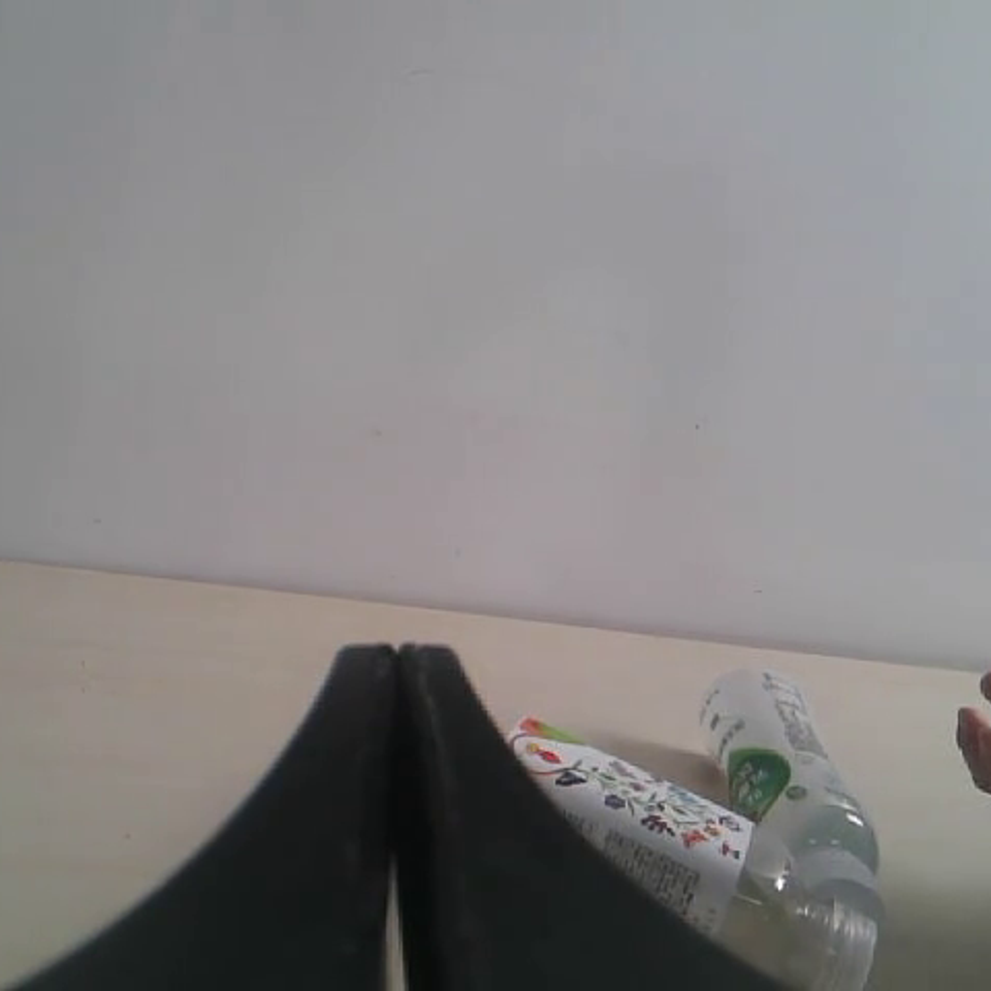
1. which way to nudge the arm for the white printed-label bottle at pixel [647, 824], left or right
Right.
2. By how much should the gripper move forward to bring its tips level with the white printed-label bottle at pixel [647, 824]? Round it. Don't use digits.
Twenty-five centimetres.
